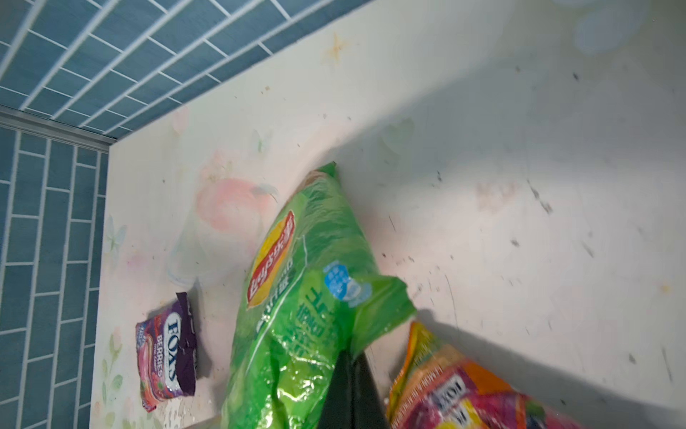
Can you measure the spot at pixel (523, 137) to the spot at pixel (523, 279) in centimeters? 10.4 cm
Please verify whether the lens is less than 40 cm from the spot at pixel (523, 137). Yes
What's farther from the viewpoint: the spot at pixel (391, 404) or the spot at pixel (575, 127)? The spot at pixel (391, 404)
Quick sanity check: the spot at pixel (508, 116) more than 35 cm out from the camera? No
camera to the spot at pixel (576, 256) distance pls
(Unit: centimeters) 16.8 cm
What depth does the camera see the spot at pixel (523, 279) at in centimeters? 18.2 cm
